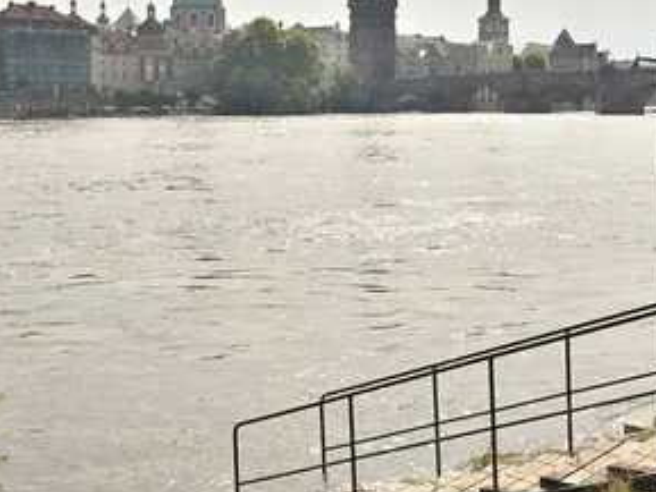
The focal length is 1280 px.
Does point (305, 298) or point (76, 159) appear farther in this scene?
point (76, 159)

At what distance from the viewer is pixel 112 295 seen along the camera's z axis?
27.0 m

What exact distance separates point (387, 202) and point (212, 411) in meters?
33.6

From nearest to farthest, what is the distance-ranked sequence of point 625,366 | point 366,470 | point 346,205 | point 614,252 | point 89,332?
point 366,470, point 625,366, point 89,332, point 614,252, point 346,205

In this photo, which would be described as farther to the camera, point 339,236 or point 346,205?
point 346,205

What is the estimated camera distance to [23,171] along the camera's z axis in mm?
68061

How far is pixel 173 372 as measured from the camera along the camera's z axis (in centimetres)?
1896

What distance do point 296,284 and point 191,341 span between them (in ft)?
22.9

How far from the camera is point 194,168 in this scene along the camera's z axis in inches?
2742

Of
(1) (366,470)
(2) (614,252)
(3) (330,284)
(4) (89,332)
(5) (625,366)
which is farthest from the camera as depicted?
(2) (614,252)

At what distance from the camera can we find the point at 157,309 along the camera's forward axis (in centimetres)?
2510

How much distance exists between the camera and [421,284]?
2774cm

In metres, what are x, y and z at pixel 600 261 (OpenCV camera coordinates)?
(6.67, 0.39, 31.45)

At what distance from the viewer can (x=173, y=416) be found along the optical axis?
1626cm

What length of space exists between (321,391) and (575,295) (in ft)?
32.5

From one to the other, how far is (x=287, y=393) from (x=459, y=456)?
4.25 m

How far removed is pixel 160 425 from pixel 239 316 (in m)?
8.25

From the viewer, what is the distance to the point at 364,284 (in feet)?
91.8

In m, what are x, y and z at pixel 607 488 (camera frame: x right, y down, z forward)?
(1.87, 1.63, 8.67)

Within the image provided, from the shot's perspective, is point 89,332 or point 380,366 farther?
point 89,332

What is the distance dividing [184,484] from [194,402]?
361 centimetres

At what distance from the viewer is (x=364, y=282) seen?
93.0 feet

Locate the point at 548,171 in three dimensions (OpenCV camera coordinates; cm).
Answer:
(1140, -388, 6630)
